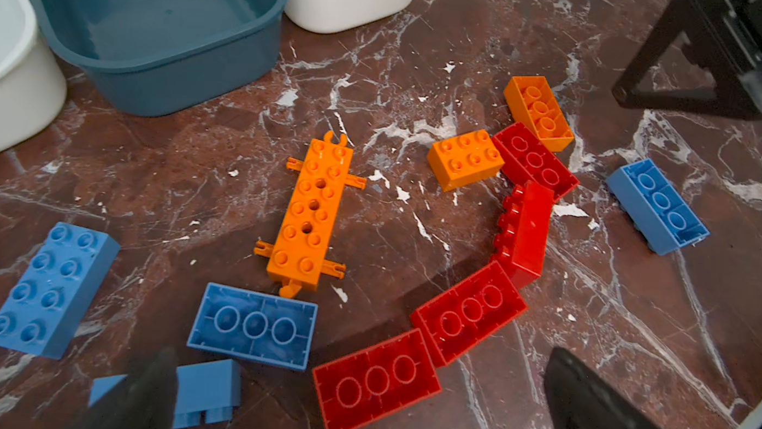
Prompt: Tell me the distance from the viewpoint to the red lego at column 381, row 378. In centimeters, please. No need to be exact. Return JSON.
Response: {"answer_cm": 20}

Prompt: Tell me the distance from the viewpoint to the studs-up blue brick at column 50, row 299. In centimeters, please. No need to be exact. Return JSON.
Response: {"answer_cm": 20}

